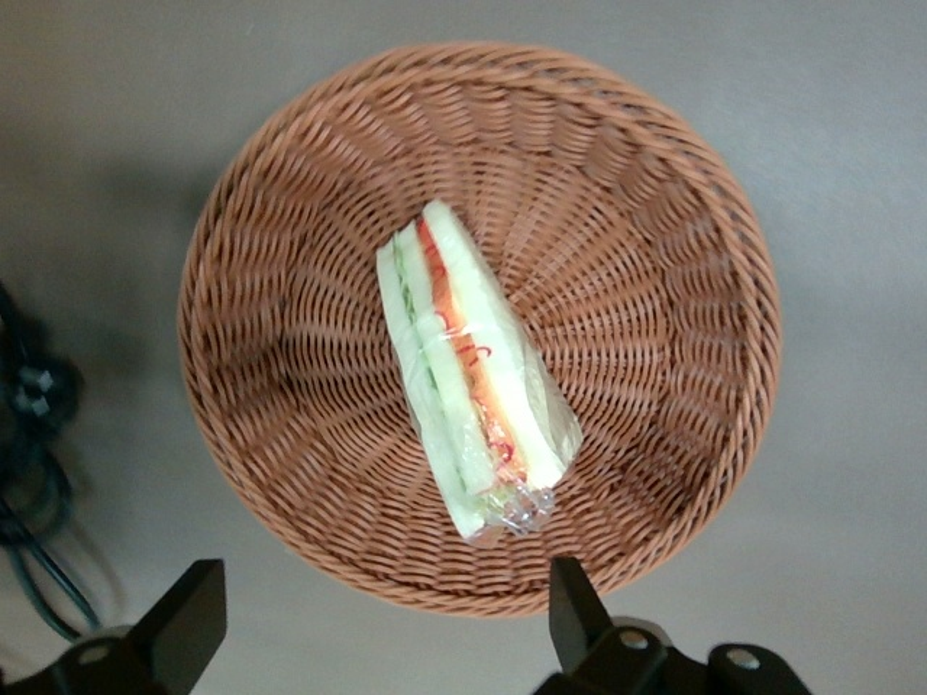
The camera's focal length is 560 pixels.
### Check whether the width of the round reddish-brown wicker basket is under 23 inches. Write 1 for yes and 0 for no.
1

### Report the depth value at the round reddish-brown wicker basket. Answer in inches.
11.3

